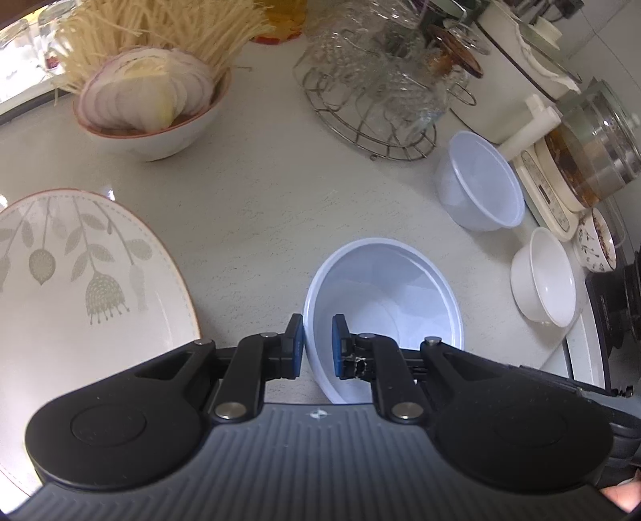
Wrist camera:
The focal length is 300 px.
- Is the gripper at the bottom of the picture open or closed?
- Slightly open
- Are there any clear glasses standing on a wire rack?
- Yes, there are
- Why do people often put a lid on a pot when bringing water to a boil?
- A lid traps heat and steam, so the water boils faster and less energy is wasted.
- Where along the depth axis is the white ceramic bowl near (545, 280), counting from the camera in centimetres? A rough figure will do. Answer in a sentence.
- It's 31 cm away.
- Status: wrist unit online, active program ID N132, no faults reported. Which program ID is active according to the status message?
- The active program ID is N132.
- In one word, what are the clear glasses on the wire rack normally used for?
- Drinking
